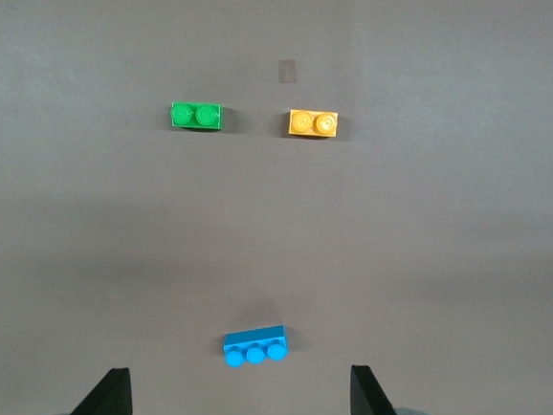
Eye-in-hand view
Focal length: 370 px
1. After a horizontal flip (left swapped with right), which half of the image would the green brick located at (191, 115) be in, right or left? Return JSON.
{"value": "right"}
2. Which way should the camera pan to push the green brick located at (191, 115) further from the centre of the view, left or right? Return JSON.
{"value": "right"}
